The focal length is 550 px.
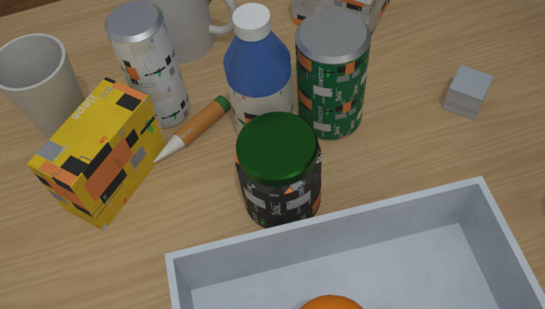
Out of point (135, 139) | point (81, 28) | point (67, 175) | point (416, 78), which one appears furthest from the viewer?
point (81, 28)

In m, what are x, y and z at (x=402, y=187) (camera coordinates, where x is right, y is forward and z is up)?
(0.125, 0.525, -0.031)

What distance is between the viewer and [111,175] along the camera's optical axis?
494 mm

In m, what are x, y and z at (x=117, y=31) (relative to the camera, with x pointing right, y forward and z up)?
(-0.134, 0.475, 0.107)

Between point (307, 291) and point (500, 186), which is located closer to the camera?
point (307, 291)

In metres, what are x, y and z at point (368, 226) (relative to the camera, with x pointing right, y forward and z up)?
(0.080, 0.457, -0.060)

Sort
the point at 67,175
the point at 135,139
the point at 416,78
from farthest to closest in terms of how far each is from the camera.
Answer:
the point at 416,78 → the point at 135,139 → the point at 67,175

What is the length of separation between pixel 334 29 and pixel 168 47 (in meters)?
0.153

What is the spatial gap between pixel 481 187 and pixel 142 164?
0.310 metres

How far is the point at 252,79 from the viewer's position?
45.5 centimetres

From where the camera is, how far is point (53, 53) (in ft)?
1.742

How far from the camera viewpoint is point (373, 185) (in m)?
0.528

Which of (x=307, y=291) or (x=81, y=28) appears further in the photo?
(x=81, y=28)

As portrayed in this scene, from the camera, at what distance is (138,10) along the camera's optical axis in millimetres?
487

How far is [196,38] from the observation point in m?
0.607

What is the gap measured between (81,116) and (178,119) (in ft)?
0.368

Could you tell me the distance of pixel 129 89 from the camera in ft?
1.644

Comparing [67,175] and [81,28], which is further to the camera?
[81,28]

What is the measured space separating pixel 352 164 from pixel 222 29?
0.706 ft

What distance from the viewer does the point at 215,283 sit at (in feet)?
1.578

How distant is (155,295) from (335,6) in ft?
1.161

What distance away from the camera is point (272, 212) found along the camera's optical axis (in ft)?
1.547

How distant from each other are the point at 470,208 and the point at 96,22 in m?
0.488
